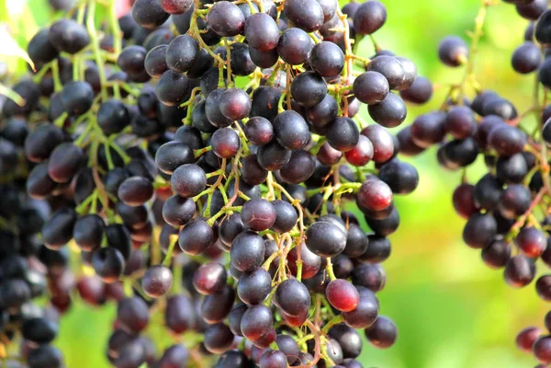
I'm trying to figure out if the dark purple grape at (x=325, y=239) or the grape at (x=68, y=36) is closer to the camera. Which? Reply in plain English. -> In the comparison between the dark purple grape at (x=325, y=239) and the grape at (x=68, y=36), the closer to the camera is the dark purple grape.
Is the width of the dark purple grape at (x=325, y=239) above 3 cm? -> no
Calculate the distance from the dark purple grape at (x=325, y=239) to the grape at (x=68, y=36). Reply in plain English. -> The distance of the dark purple grape at (x=325, y=239) from the grape at (x=68, y=36) is about 16 cm.
